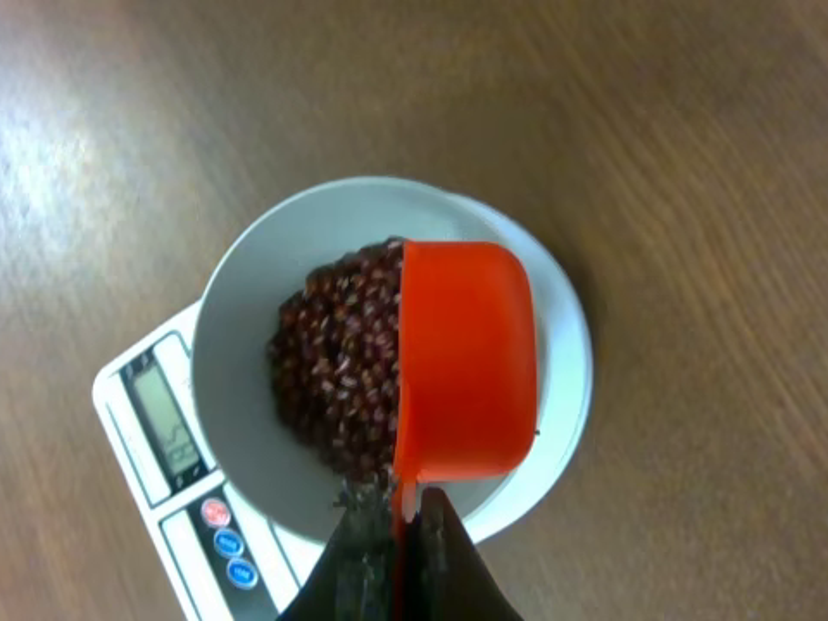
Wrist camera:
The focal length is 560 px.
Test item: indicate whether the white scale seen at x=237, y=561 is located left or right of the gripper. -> Left, I think.
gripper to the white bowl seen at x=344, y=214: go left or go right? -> From what I can see, left.
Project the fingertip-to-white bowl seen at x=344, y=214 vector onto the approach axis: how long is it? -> I'd say 5.1 inches.
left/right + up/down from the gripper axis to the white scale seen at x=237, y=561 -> It's 3.1 inches to the left and 5.3 inches down.
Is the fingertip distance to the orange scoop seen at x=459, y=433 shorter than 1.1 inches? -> Yep.
